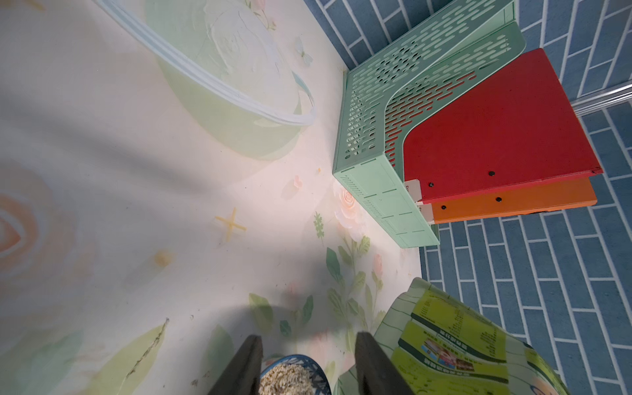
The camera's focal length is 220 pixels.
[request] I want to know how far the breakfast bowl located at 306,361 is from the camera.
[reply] The breakfast bowl located at 306,361 sits about 0.189m away.
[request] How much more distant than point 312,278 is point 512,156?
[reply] by 0.058m
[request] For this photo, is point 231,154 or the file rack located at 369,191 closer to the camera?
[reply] Closer: point 231,154
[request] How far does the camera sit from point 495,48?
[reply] I'd say 0.365m.
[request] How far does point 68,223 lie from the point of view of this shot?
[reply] Depth: 0.134m.
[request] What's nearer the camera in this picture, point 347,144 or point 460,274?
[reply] I'd say point 347,144.
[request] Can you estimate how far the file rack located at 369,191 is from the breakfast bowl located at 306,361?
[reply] I get 0.280m.
